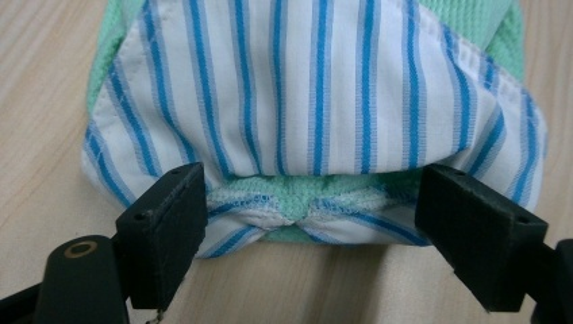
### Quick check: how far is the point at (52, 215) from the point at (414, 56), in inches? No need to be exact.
5in or so.

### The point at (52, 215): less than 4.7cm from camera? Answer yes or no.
no

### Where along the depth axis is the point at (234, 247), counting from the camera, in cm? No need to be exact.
10cm.

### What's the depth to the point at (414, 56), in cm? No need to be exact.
It's 8cm away.

